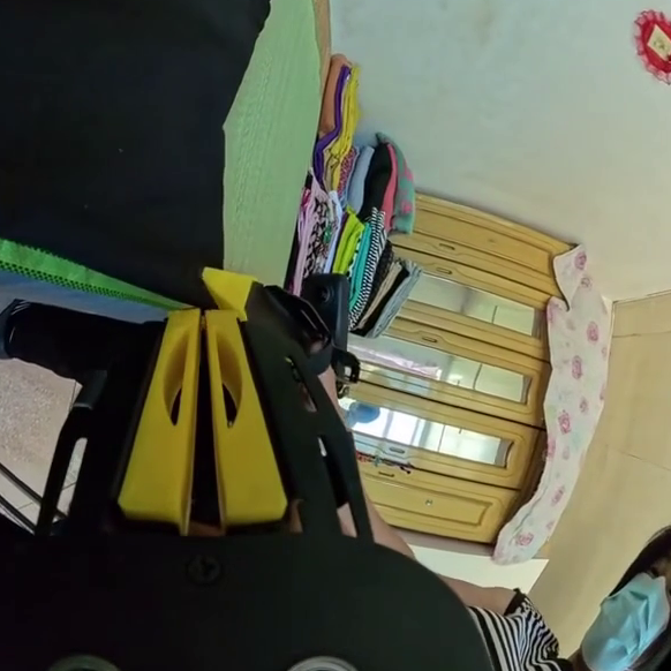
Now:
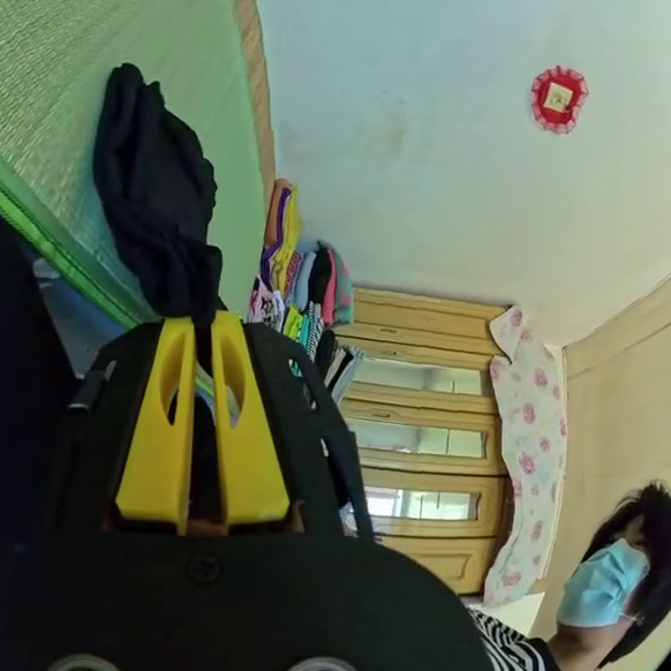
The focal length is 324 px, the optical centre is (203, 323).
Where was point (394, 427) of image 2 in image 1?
[440, 354]
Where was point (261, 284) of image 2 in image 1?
[314, 181]
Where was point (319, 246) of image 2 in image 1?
[378, 140]
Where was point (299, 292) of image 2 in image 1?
[353, 194]
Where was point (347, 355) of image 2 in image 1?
[403, 270]
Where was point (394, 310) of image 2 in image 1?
[454, 225]
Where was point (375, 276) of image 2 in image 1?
[440, 183]
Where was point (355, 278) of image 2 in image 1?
[418, 183]
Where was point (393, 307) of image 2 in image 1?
[453, 220]
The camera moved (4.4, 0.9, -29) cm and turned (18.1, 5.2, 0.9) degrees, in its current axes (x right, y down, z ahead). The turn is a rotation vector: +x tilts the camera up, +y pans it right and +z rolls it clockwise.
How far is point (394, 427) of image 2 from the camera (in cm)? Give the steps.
Same point in image 1: (440, 354)
Lens distortion: too large to triangulate
Depth by eye ≈ 245.8 cm
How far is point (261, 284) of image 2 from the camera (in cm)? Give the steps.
Same point in image 1: (314, 181)
Lens distortion: too large to triangulate
Depth by eye ≈ 181.0 cm
